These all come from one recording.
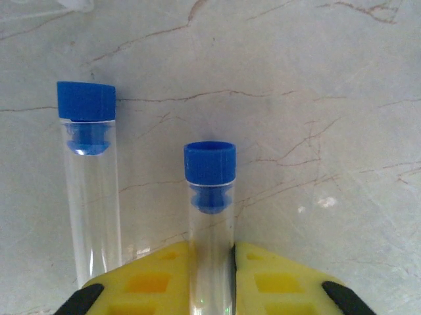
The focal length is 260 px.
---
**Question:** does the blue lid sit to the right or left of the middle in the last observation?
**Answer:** left

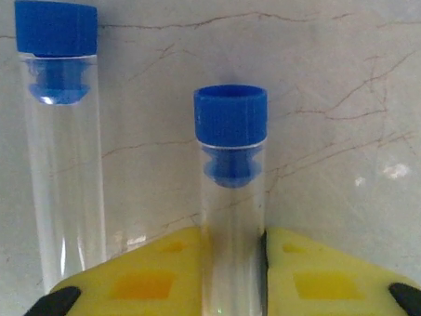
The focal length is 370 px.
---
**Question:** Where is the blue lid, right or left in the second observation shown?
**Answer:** left

